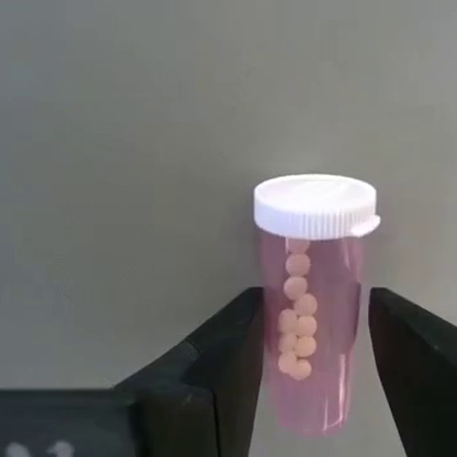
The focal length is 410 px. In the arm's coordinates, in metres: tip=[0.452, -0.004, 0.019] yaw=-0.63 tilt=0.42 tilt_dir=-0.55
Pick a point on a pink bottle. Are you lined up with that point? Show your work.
Pink bottle: at (309, 323)
Where the gripper would land: (318, 304)
Offset right in the picture ~ -0.008 m
Offset up in the picture ~ 0.002 m
Picture right, in the arm's axes = (cos(yaw), sin(yaw)) = (cos(-0.63), sin(-0.63)) = (0.808, -0.589)
Picture up, in the arm's axes = (-sin(yaw), cos(yaw)) = (0.589, 0.808)
Move = offset right * picture right + offset up * picture up = -0.008 * (0.808, -0.589) + 0.002 * (0.589, 0.808) = (-0.005, 0.006) m
Goal = tip + move = (0.452, -0.004) + (-0.005, 0.006) = (0.447, 0.002) m
Length of the move = sqrt((-0.005)**2 + 0.006**2) = 0.008 m
Lined up (within 0.02 m)? 0.008 < 0.02, so yes
